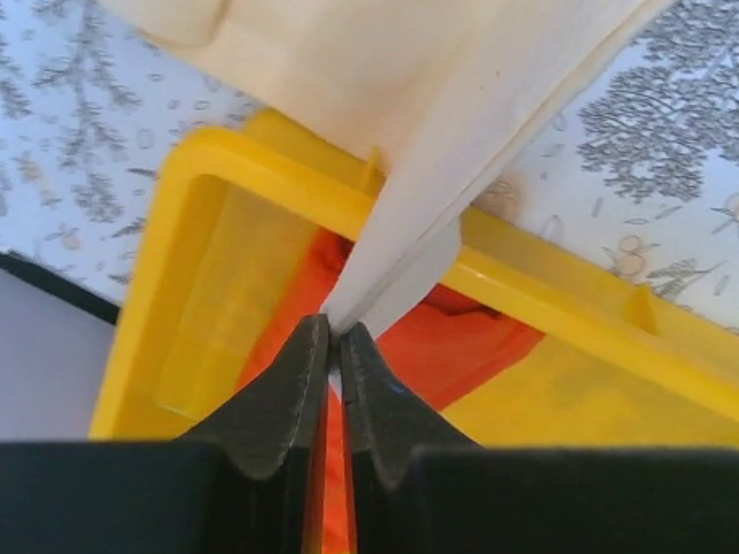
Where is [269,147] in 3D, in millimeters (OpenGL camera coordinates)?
(-36, 46, -222)

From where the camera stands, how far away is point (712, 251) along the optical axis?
0.261 metres

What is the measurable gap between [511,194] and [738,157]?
0.081 metres

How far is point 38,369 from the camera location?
0.359 m

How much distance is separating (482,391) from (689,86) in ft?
0.560

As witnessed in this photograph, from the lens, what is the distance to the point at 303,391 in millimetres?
98

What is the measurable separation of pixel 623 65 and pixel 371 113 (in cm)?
9.0

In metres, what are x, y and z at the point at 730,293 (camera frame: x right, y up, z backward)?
(0.152, -0.007, -0.273)

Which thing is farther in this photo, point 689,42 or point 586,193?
point 586,193

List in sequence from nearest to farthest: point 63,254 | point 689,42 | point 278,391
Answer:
point 278,391, point 689,42, point 63,254

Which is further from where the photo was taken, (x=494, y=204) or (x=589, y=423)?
(x=589, y=423)

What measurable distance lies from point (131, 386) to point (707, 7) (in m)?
0.274

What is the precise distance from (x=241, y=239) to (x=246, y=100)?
0.068m

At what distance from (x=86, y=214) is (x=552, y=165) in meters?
0.215

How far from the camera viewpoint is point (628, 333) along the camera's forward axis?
0.216 metres

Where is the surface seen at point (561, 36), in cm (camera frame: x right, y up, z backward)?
(4.6, 5.8, -15.3)

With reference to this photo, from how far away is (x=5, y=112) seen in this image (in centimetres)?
27.0

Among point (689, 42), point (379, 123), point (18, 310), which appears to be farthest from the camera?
point (18, 310)

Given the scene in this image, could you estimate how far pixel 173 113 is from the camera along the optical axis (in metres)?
0.258

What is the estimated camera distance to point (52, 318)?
1.258ft

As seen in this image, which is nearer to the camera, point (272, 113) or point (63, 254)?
point (272, 113)

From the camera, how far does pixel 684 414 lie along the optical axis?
318mm

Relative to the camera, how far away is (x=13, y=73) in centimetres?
25.7
